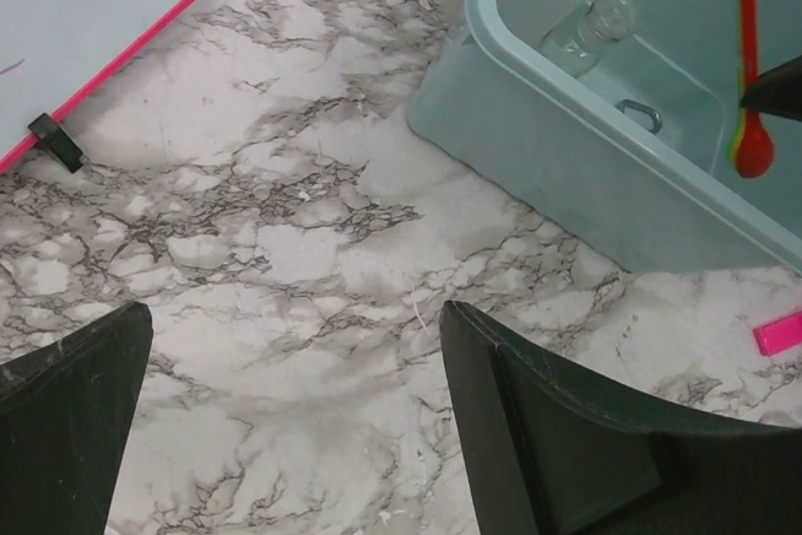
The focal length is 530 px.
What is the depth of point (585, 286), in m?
0.433
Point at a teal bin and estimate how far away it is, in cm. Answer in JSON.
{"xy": [645, 192], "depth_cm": 32.4}
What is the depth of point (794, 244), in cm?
30.1
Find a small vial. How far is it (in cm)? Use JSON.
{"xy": [588, 32], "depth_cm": 38.7}
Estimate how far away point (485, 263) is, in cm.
41.0
